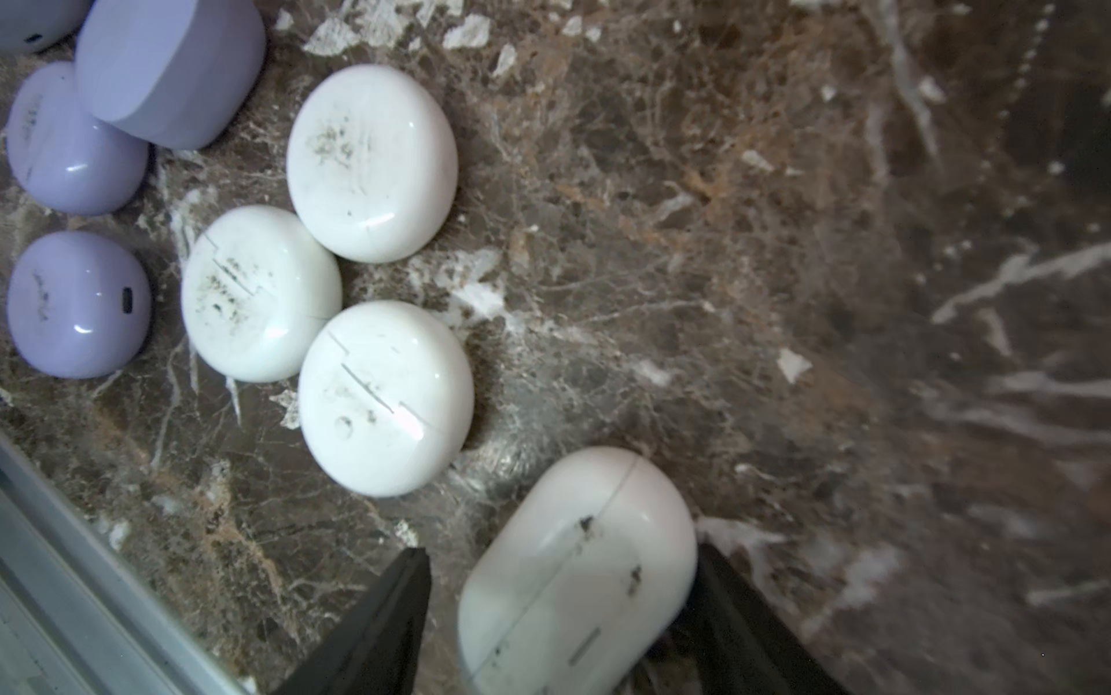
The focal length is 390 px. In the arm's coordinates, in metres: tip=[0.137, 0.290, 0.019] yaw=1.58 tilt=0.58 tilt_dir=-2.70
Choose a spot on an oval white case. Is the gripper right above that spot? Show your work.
Oval white case: at (577, 571)
Going straight down, the gripper lands at: (553, 570)
Offset right in the picture ≈ 0.009 m
Offset up in the picture ≈ 0.006 m
Picture right, in the arm's axes = (cos(yaw), sin(yaw)) = (cos(1.58), sin(1.58)) = (-0.009, 1.000)
Picture up, in the arm's axes = (-sin(yaw), cos(yaw)) = (-1.000, -0.009)
Move = offset right × picture right + offset up × picture up = 0.009 × (-0.009, 1.000) + 0.006 × (-1.000, -0.009) = (-0.006, 0.009) m
New position = tip + move = (0.137, 0.290) + (-0.006, 0.009) = (0.131, 0.299) m
Distance to move = √((-0.006)² + 0.009²) = 0.011 m
Lined up (within 0.02 m)? 0.011 < 0.02, so yes
